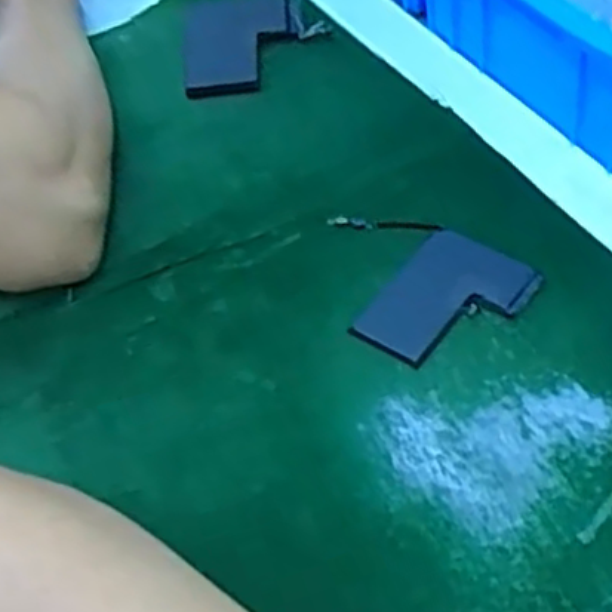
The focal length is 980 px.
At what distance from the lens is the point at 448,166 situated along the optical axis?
0.516 m

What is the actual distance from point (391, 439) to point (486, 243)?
0.381 ft

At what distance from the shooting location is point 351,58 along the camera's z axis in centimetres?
58.8

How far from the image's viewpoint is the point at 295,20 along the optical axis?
0.608m

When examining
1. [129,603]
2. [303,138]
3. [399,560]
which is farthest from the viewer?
[303,138]

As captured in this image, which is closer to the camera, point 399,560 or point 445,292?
point 399,560

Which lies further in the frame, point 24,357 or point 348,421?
point 24,357

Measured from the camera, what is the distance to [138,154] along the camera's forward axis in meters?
0.553

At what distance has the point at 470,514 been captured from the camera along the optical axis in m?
0.388

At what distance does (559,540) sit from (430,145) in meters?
0.233

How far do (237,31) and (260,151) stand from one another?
0.107m

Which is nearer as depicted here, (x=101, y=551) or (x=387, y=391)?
(x=101, y=551)

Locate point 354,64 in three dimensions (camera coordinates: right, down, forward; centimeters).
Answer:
(3.0, -14.5, 58.4)

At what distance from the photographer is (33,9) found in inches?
22.80

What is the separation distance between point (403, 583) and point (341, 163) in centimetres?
23.5

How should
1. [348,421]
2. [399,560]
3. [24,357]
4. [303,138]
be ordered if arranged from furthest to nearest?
[303,138]
[24,357]
[348,421]
[399,560]

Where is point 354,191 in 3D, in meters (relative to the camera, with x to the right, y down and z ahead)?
(0.026, -0.060, 0.509)

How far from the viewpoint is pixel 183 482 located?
1.362 ft

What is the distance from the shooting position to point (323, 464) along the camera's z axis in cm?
41.3

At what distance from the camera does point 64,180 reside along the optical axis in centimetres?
45.7

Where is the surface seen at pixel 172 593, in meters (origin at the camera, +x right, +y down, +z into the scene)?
(-0.040, 0.087, 0.311)

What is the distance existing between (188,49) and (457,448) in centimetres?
32.4

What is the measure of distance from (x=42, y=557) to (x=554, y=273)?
0.858ft
